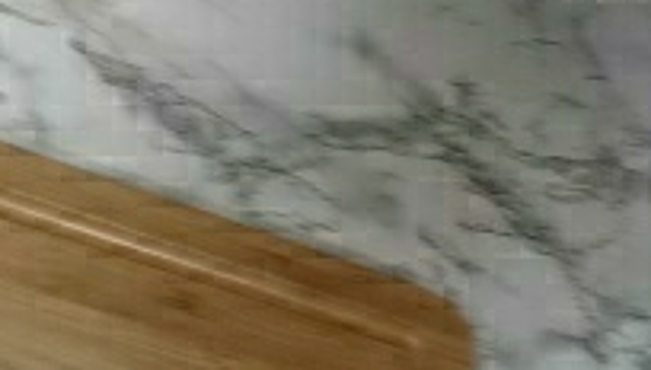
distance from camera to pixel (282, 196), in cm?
37.5 cm
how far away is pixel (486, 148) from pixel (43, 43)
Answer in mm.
176 mm
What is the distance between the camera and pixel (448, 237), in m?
0.382 m
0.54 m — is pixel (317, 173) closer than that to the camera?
Yes
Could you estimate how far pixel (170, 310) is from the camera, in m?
0.335 m
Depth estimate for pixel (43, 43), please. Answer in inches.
14.9 in
